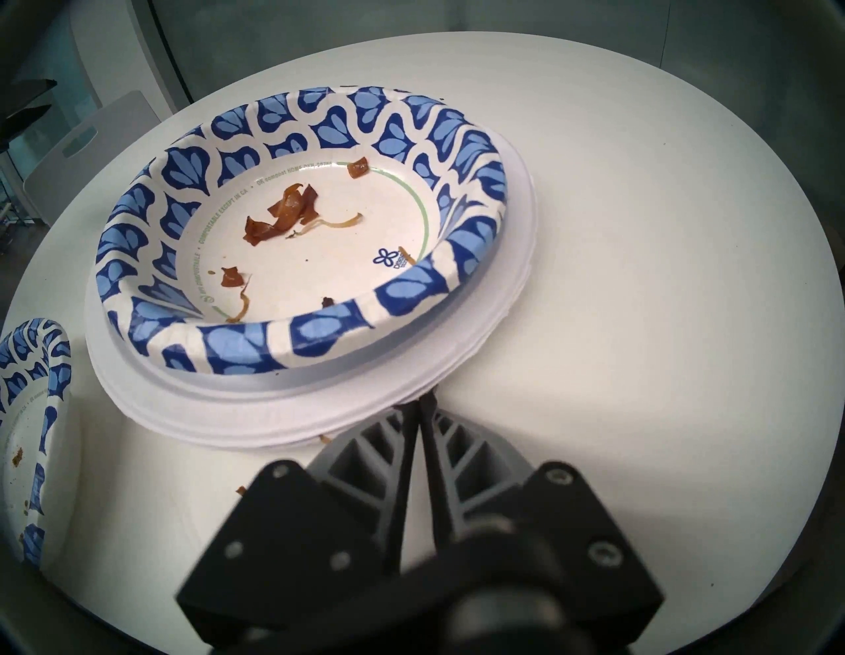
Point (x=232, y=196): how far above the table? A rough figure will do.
24 mm
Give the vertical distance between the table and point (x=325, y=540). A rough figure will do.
61 mm
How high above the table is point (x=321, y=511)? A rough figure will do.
57 mm
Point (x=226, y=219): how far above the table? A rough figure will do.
19 mm
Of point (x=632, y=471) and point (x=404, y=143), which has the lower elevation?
Point (x=632, y=471)
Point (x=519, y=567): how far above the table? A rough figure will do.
63 mm
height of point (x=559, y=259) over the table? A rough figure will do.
0 mm
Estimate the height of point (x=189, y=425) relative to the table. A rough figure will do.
31 mm
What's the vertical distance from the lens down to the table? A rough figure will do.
126 mm
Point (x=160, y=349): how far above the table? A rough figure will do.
57 mm
